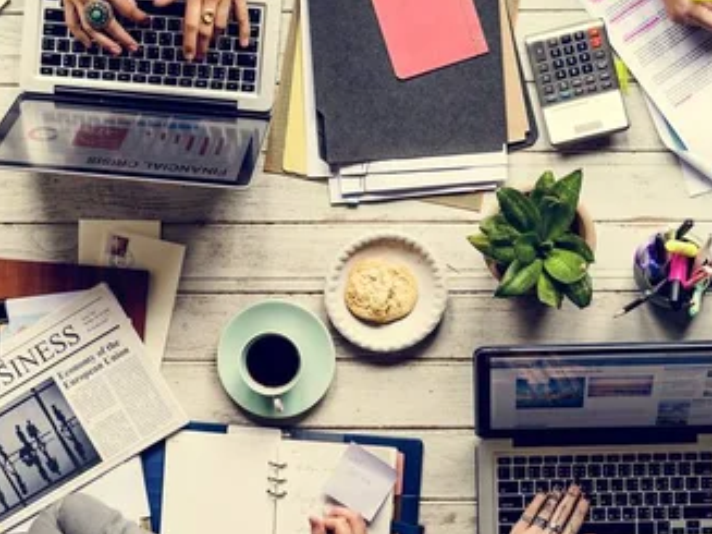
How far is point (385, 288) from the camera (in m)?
1.528
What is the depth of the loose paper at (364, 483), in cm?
152.6
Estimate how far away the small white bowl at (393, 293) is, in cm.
153.9
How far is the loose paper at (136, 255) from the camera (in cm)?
156.3
